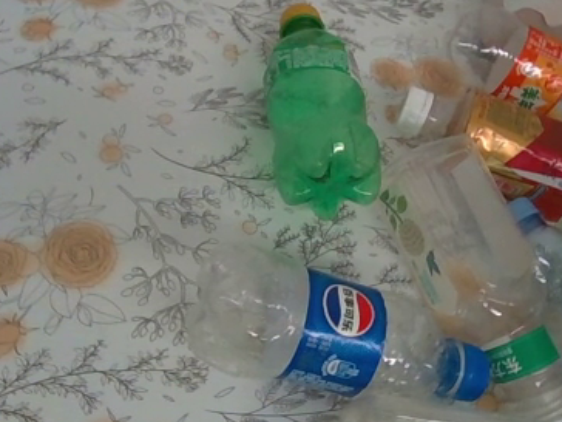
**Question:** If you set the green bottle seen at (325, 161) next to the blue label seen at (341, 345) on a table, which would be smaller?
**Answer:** the blue label

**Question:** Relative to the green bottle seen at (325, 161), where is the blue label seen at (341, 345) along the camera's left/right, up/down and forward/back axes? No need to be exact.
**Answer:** 0 cm to the right / 8 cm down / 5 cm back

